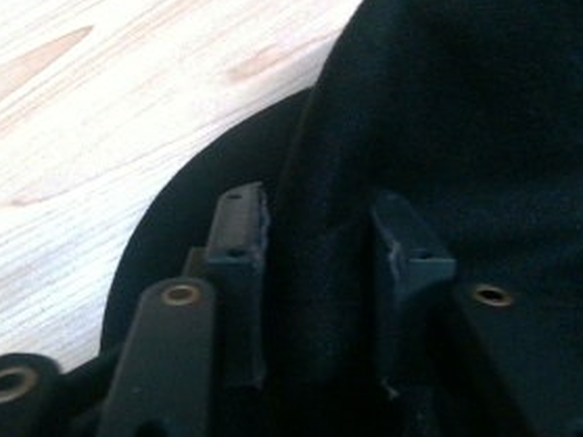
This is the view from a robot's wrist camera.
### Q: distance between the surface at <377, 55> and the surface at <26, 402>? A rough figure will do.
about 10 centimeters

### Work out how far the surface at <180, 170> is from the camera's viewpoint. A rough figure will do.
about 14 centimeters

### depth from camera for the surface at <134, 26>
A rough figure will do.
about 17 centimeters

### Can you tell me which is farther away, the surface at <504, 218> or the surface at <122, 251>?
the surface at <122, 251>

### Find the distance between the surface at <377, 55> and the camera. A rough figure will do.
about 11 centimeters

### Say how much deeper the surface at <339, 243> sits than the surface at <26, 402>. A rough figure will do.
about 4 centimeters

